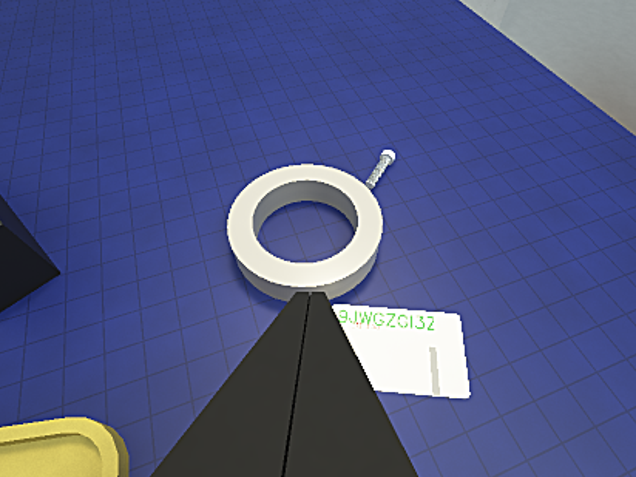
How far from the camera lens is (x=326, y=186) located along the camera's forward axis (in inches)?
11.15

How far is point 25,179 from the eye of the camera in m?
0.320

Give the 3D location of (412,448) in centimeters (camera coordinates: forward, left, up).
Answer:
(19.6, -5.3, -11.6)

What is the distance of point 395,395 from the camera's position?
21.2 centimetres

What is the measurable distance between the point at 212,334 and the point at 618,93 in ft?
7.699

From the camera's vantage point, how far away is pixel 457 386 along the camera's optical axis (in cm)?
21.4

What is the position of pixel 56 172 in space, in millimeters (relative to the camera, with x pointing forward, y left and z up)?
(325, 228, 58)

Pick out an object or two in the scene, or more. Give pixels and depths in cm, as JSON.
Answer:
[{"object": "card", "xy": [408, 349], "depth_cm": 22.7}, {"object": "bolt", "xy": [380, 169], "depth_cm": 31.0}]

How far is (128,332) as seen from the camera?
23.8 cm

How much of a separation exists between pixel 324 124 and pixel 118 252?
217 mm

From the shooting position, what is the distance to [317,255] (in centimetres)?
27.1

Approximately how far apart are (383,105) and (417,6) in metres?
0.236

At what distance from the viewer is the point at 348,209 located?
28.3 cm

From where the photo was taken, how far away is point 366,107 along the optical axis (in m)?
0.376

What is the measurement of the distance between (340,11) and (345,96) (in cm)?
19.5
